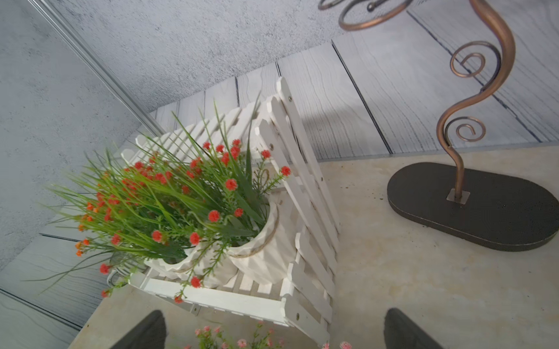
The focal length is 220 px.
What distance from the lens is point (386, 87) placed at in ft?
1.36

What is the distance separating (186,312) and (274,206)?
38.9cm

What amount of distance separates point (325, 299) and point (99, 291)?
27.46 inches

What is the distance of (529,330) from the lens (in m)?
0.24

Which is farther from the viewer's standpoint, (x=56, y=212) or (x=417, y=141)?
(x=56, y=212)

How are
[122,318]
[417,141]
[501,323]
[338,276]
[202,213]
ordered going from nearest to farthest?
[202,213] → [501,323] → [338,276] → [417,141] → [122,318]

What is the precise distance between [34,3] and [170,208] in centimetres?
72.4

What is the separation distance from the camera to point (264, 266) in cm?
23.8

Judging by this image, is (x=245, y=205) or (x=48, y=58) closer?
(x=245, y=205)

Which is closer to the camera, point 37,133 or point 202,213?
point 202,213

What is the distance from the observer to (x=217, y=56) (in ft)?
1.72

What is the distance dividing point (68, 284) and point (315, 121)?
765 millimetres

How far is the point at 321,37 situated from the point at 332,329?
458 millimetres

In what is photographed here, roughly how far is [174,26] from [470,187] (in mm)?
651

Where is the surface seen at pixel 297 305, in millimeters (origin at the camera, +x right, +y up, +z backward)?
(19, -133, -231)

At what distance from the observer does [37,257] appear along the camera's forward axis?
53.4cm

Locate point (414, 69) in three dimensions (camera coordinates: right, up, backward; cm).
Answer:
(22.4, 16.2, -37.8)

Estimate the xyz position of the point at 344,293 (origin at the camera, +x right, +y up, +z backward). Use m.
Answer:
(0.104, -0.180, -0.348)

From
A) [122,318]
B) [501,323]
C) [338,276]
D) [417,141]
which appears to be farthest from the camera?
[122,318]

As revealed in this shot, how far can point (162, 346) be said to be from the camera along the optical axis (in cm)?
8.5

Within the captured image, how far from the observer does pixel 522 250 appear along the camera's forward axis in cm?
28.3

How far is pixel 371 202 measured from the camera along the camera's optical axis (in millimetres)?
433

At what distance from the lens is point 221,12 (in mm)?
452
